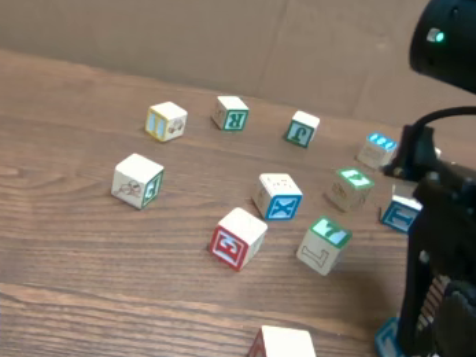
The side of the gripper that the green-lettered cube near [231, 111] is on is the right.
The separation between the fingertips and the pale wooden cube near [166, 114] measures 37 centimetres.
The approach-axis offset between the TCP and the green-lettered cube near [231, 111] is 41 centimetres.
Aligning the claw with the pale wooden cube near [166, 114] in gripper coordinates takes 3 centimetres to the left and 10 centimetres down.
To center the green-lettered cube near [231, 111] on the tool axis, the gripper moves 4 centimetres to the right and 12 centimetres down.
